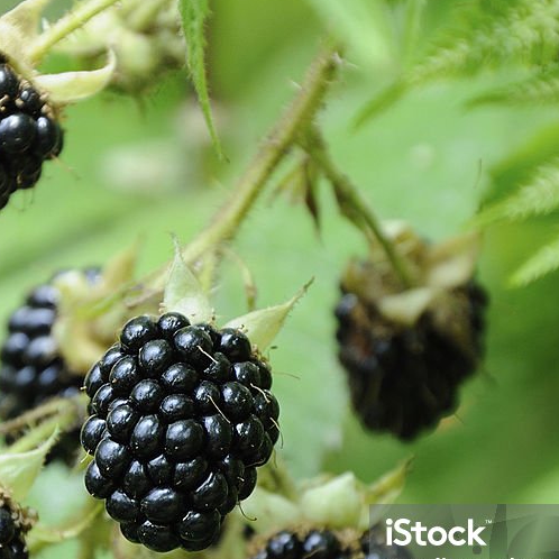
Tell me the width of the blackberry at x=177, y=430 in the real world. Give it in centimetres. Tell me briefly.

2.1 centimeters wide.

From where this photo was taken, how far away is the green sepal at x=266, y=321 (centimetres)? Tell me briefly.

About 17.0 centimeters from the camera.

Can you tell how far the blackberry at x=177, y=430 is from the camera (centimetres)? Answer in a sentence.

It's roughly 15.2 centimeters from the lens.

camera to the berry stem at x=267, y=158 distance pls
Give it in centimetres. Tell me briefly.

Estimated at 18.1 centimeters.

